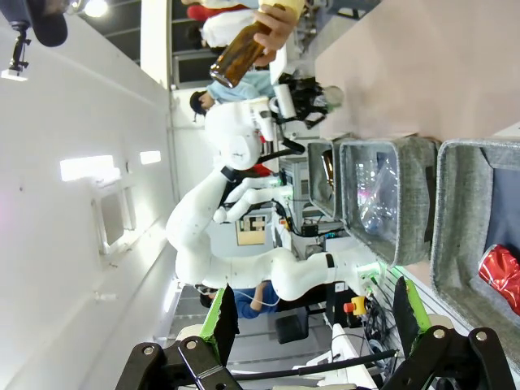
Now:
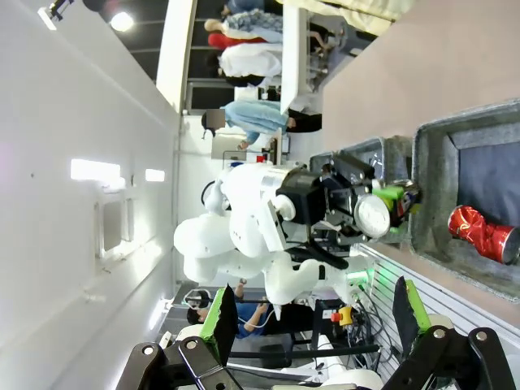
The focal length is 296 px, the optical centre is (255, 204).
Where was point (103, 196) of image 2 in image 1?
[99, 190]
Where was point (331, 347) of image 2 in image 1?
[345, 337]
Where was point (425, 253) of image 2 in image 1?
[448, 290]
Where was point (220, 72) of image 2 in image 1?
[204, 44]
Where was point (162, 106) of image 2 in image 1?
[149, 86]
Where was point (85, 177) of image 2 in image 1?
[78, 176]
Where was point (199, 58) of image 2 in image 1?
[181, 32]
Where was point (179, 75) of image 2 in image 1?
[163, 52]
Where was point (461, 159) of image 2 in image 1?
[495, 181]
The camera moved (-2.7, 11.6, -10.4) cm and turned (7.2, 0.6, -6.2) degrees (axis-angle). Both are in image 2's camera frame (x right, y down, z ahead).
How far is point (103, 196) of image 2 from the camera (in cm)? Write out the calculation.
Same point in image 1: (99, 190)
Lens distortion: too large to triangulate
Depth by eye ≈ 284.4 cm
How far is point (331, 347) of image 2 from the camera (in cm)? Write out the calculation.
Same point in image 1: (345, 337)
Lens distortion: too large to triangulate
Depth by eye ≈ 111.5 cm
